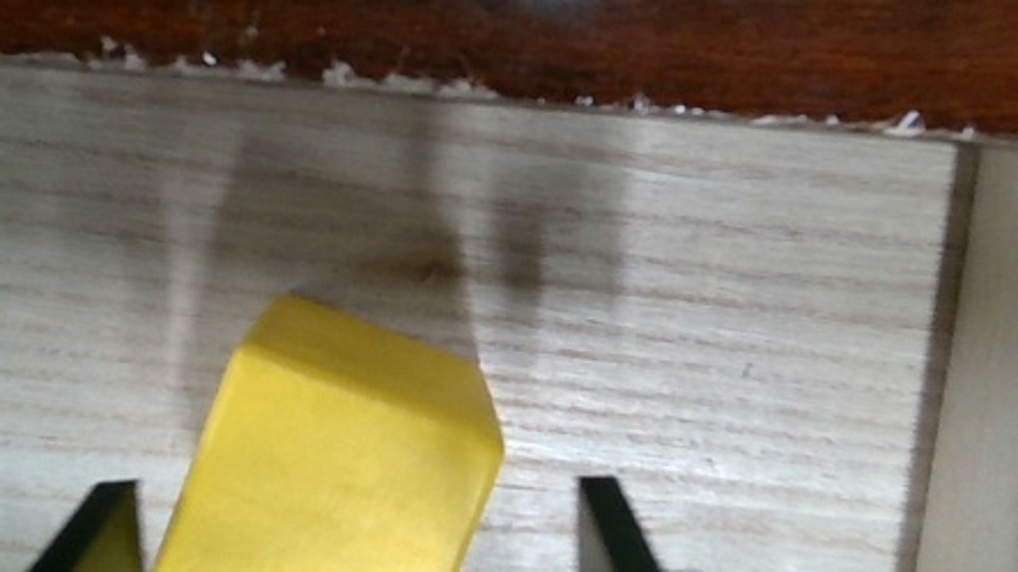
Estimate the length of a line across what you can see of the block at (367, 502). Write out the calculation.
Real size ≈ 4.9 cm
Edge pixels: (201, 441), (471, 540)
Size in the image = √((471 - 201)² + (540 - 441)²) = 288 px
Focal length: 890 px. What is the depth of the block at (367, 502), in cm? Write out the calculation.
Depth = focal length · real size / size in the image = 890 · 4.9 / 288 = 15.1 cm
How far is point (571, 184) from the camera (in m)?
0.198
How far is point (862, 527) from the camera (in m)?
0.203
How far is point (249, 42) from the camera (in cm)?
10.7
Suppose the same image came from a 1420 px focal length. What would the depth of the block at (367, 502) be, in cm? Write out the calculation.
Depth = focal length · real size / size in the image = 1420 · 4.9 / 288 = 24.2 cm
